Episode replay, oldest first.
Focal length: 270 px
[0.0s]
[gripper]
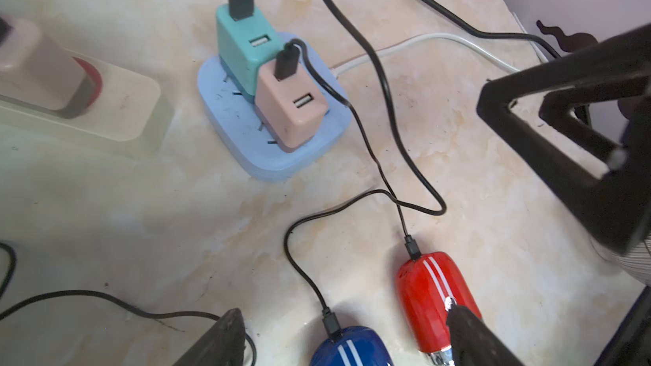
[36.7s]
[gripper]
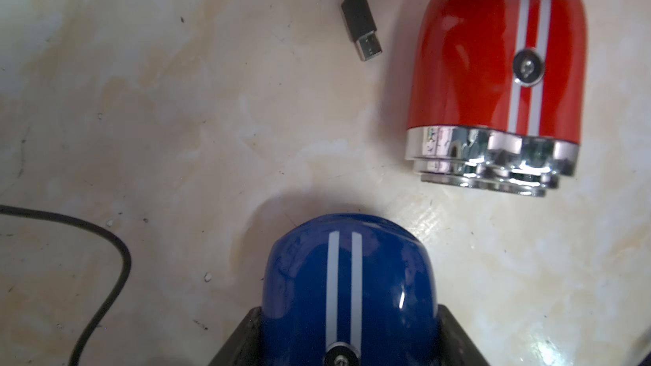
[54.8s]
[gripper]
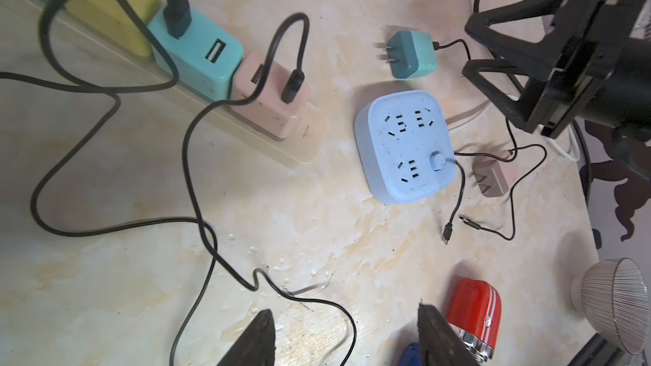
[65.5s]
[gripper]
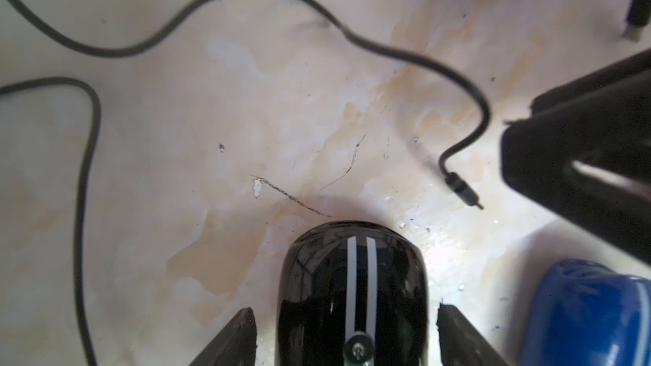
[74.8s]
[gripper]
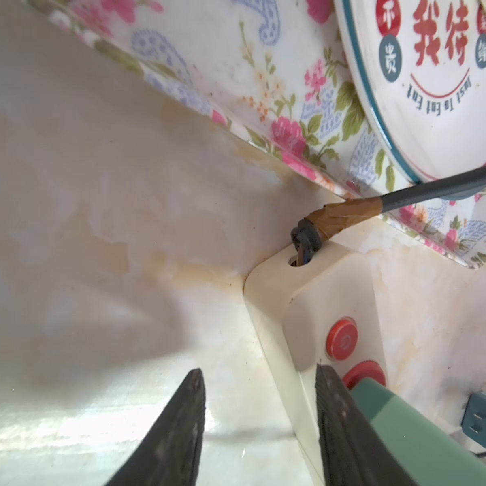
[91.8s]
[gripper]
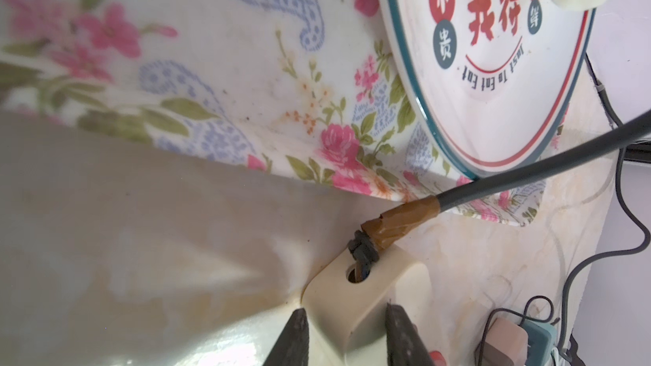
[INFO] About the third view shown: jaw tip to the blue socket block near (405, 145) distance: 18.5 cm
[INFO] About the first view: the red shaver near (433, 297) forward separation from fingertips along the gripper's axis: 7.1 cm
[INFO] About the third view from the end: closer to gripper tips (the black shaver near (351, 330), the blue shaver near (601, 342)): the black shaver
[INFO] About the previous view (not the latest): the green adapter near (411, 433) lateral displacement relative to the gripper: 5.2 cm to the right
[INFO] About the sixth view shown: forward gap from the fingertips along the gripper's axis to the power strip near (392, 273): 1.0 cm
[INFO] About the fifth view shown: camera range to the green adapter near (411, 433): 9.2 cm
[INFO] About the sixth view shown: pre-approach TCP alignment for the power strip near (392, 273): 1.8 cm to the right and 1.4 cm up
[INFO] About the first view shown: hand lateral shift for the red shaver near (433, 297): 6.5 cm to the right
